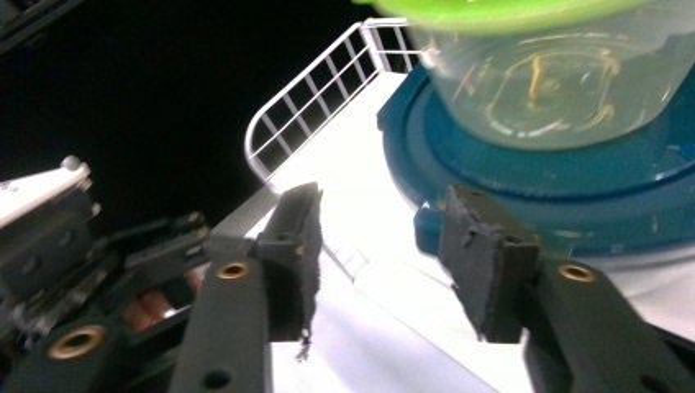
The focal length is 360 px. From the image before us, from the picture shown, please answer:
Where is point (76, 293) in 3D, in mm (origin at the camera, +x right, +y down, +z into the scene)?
(-136, 49, 177)

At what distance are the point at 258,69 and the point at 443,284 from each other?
104.3cm

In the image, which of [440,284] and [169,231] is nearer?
[169,231]

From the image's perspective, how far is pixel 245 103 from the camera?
1.196m

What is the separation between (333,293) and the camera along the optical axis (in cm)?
44.1

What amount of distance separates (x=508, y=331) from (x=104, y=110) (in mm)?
1095

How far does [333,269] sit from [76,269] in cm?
30.8

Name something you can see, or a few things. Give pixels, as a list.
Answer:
- green-lidded tub (559, 74)
- blue lid (564, 184)

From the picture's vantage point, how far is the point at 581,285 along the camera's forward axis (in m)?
0.066

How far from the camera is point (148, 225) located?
22.4 cm

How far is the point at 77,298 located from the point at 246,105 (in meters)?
1.105

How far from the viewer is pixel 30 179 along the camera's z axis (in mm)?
178

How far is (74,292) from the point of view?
0.583 feet

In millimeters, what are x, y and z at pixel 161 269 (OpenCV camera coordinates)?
(-107, 42, 205)

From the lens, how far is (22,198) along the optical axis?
167 millimetres

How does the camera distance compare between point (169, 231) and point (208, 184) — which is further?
point (208, 184)

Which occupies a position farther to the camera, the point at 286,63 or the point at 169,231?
the point at 286,63

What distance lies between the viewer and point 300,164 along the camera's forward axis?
0.316 metres
